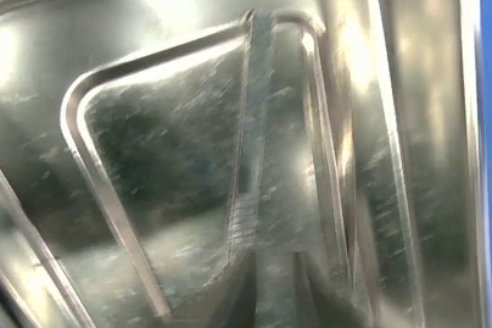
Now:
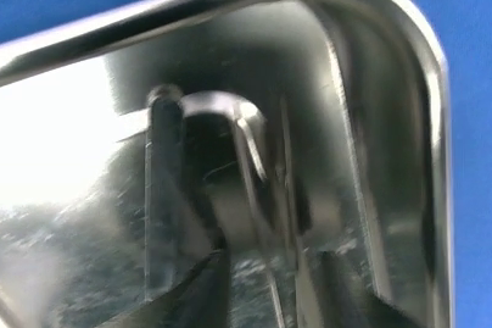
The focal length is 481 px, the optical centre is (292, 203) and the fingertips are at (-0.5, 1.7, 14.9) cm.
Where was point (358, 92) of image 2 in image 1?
[395, 23]
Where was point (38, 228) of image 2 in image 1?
[156, 124]
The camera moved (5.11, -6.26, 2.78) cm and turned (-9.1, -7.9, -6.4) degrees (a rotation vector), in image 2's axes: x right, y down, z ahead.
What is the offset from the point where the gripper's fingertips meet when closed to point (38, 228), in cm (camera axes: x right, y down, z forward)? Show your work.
In image 1: (156, 124)
Lens distortion: small
With the camera's turn undone = (156, 124) rotated by (9.1, 7.9, 6.4) degrees = (235, 35)
Disparity in x = 235 − 38 = 197 px
Pixels from centre = 235 − 292 = -57 px
Depth = (focal length × move right − pixels from centre × move ahead) ÷ disparity = (481 × 5.11 − (-57) × 2.78) ÷ 197 = (2457.91 − (-158.46)) ÷ 197 = 2616.37 ÷ 197 = 13.3 cm
Right of the camera = (x − centre x) × depth ÷ focal length = (38 − 292) × 13.3 ÷ 481 = -7.0 cm
Down from the camera = (y − centre y) × depth ÷ focal length = (228 − 203) × 13.3 ÷ 481 = 0.7 cm
Offset = (right, down, depth) − fingertips = (-7.0, 0.7, 13.3) − (-0.5, 1.7, 14.9) = (-6.5, -1.0, -1.6) cm
Between the fingers? no
